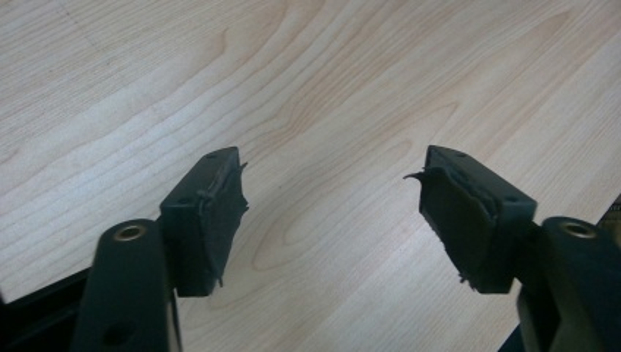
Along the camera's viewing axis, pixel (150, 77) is 18.9 cm out.
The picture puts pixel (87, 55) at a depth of 18.7 cm.
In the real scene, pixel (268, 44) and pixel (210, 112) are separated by 6.0 cm, point to point.
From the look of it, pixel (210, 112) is 19.1 cm from the camera.
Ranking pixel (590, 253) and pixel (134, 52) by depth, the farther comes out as pixel (134, 52).
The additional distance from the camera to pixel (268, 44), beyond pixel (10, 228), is 4.5 cm.
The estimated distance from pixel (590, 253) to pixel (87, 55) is 24.1 cm.
